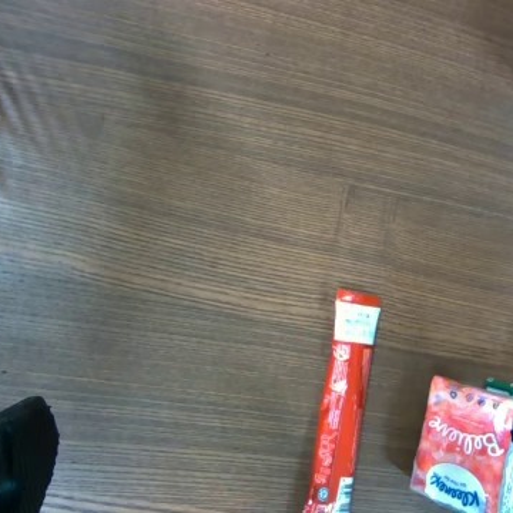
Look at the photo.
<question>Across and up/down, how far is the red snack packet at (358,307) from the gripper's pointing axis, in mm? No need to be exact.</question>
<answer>46 millimeters to the right; 90 millimeters down</answer>
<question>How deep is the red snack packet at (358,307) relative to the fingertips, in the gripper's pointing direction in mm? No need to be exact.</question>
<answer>about 188 millimeters</answer>
